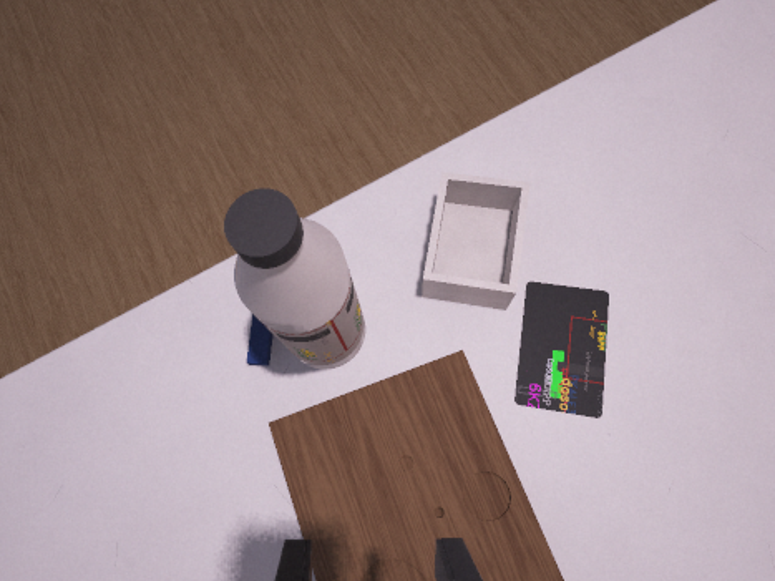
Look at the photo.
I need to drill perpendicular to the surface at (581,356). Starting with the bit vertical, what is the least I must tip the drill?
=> 0°
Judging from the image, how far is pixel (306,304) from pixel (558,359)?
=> 0.194 m
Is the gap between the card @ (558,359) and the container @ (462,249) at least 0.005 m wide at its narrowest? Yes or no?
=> Yes
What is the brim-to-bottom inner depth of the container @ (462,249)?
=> 0.033 m
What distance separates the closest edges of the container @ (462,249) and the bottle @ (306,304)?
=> 0.043 m
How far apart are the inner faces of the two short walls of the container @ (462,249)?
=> 0.068 m
